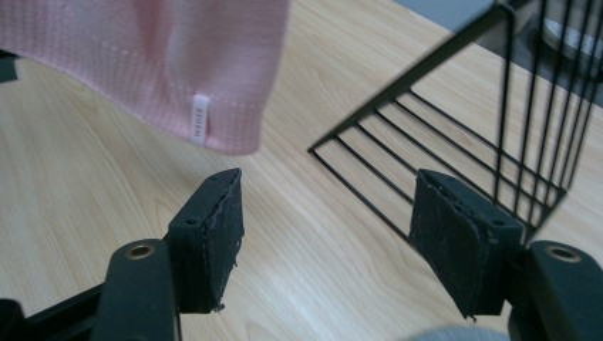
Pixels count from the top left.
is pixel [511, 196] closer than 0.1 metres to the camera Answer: No
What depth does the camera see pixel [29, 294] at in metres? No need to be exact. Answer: About 0.21 metres
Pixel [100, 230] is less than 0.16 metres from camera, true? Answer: No
